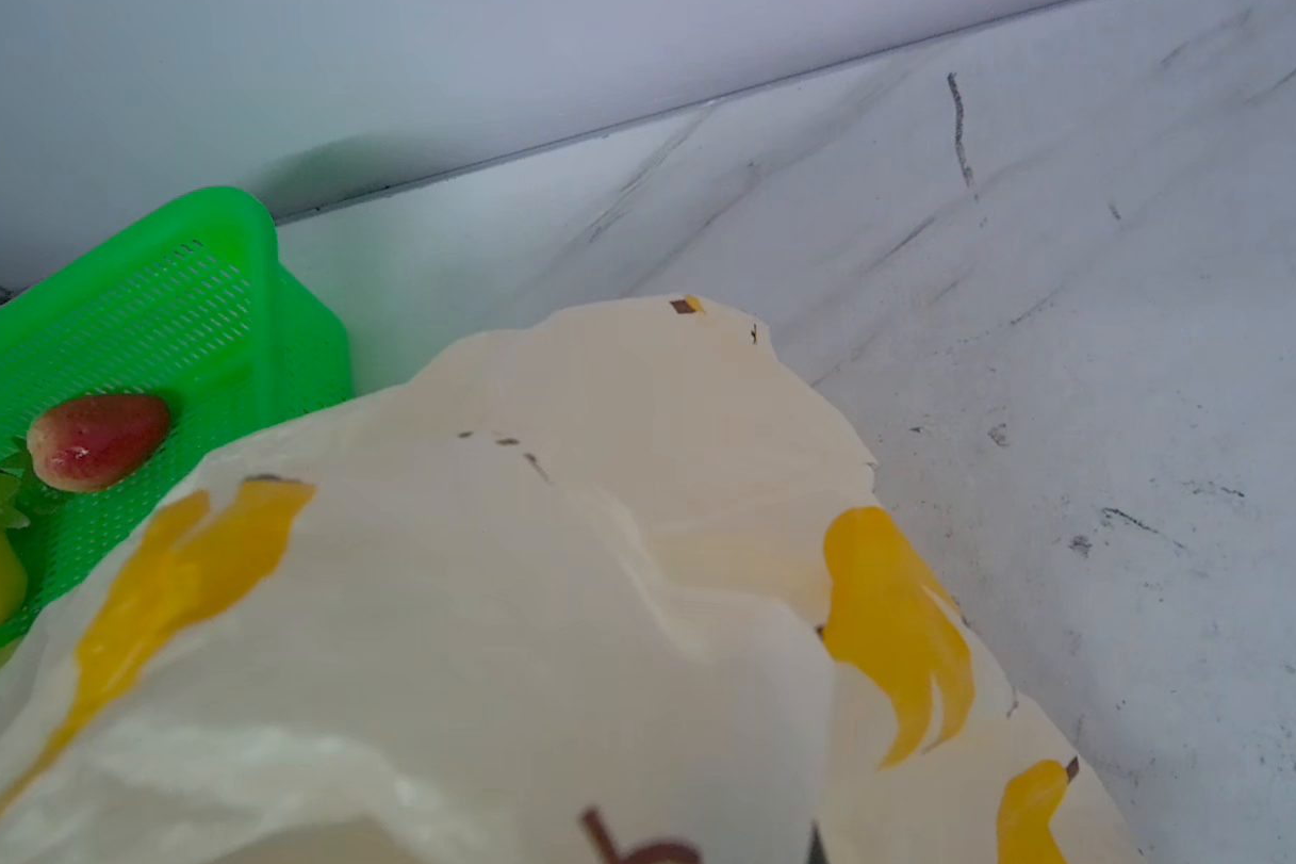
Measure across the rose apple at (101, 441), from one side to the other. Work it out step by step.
Physical size: about 5.7 cm
Edges: (91, 396), (112, 486)
Apparent size = sqrt((112 - 91)^2 + (486 - 396)^2) = 92 px
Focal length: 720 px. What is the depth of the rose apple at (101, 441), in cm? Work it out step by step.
Distance = focal length * physical size / apparent size = 720 * 5.7 / 92 = 44.6 cm
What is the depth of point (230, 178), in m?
0.534
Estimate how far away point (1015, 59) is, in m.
0.394
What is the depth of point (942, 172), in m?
0.385
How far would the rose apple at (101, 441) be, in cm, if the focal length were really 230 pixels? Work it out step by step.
Distance = focal length * physical size / apparent size = 230 * 5.7 / 92 = 14.2 cm
